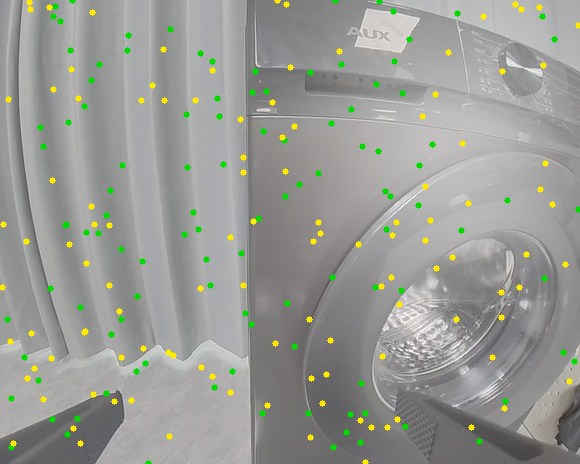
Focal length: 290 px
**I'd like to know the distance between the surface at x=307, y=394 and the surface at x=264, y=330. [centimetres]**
9.3 centimetres

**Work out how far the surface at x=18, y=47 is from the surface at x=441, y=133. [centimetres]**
101.7 centimetres

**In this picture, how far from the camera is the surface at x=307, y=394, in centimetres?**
31.4 centimetres

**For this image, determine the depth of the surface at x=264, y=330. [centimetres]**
32.0 centimetres

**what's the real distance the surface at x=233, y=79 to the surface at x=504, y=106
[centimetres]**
62.6 centimetres

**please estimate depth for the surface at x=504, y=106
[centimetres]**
27.3 centimetres

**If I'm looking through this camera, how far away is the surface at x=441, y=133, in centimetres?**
27.7 centimetres

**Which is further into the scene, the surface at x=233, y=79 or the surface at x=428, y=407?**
the surface at x=233, y=79

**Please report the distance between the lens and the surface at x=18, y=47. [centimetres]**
52.6 centimetres

